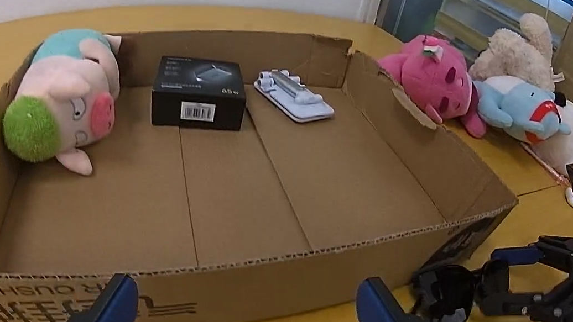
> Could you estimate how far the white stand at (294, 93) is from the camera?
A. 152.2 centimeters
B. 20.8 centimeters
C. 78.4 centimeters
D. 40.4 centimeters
D. 40.4 centimeters
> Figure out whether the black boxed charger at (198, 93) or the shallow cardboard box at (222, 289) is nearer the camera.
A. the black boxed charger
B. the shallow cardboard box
B. the shallow cardboard box
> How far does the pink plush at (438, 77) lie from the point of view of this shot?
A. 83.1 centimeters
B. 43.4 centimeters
B. 43.4 centimeters
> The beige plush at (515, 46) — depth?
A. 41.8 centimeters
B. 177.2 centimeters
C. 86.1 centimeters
A. 41.8 centimeters
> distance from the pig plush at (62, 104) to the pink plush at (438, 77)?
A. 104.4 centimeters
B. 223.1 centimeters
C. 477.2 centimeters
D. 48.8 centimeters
D. 48.8 centimeters
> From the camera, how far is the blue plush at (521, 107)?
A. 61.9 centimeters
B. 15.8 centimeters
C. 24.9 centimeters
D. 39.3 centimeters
D. 39.3 centimeters
